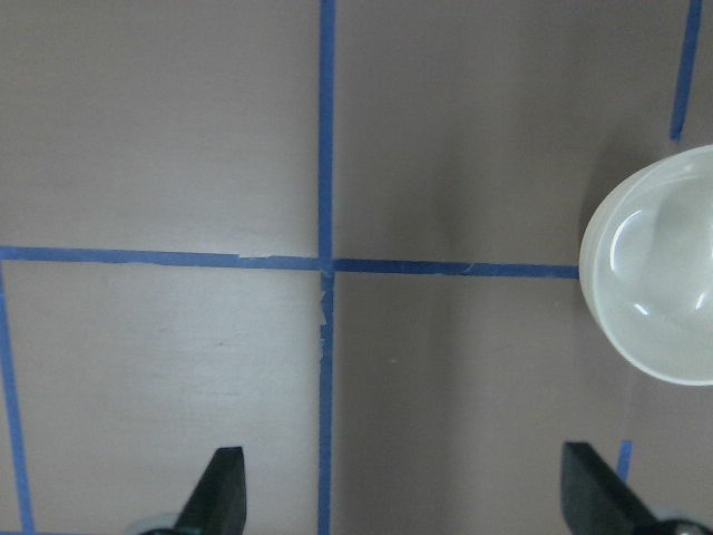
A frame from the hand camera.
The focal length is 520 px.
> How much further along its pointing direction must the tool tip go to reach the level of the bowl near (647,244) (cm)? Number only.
28.4
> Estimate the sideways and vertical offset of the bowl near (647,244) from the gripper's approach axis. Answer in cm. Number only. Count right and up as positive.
[+22.9, +4.7]
